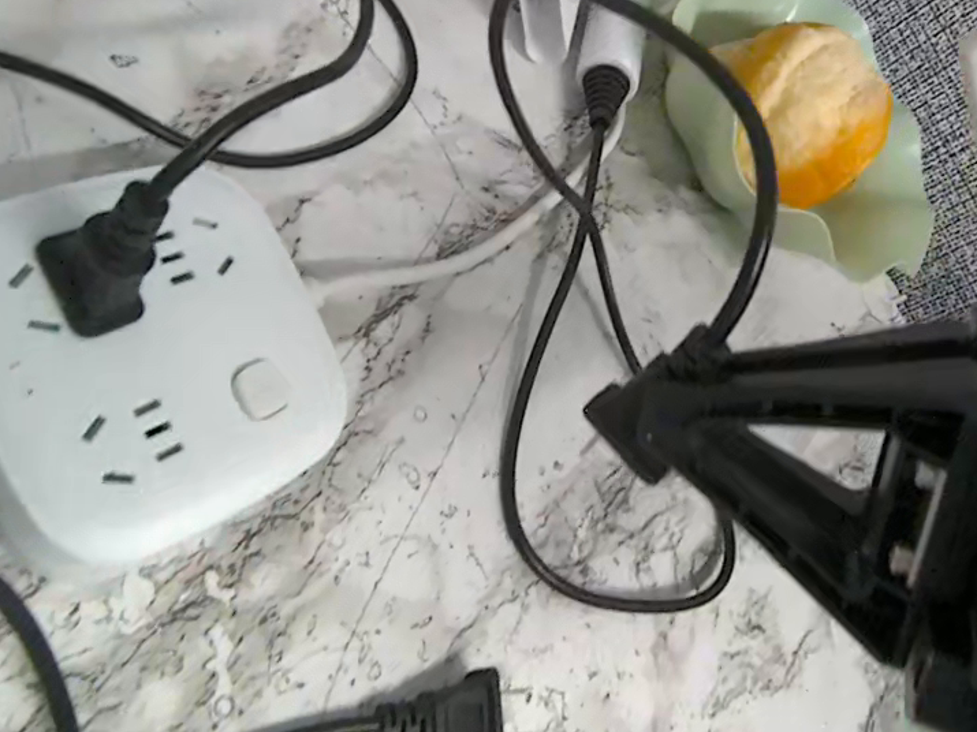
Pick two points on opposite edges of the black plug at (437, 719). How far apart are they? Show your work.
Real span ~ 3.9 cm
Endpoints: (374, 724), (500, 716)
Span in pixels = sqrt((500 - 374)**2 + (724 - 716)**2) = 126 px
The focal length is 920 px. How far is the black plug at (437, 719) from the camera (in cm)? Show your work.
Depth = focal length * real span / span in pixels = 920 * 3.9 / 126 = 28.5 cm
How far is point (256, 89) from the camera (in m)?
0.339
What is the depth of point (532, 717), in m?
0.316
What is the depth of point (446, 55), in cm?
41.5
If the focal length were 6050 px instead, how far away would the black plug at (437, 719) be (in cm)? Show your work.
Depth = focal length * real span / span in pixels = 6050 * 3.9 / 126 = 187.3 cm
